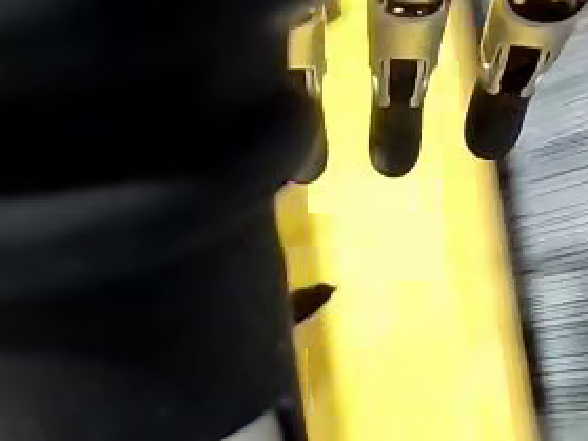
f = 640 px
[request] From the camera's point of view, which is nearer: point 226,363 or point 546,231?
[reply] Point 226,363.
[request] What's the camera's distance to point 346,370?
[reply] 0.496 m.
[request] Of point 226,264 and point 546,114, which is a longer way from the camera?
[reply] Point 546,114.
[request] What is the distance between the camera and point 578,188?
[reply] 0.578 m.
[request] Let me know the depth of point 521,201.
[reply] 0.621 m.
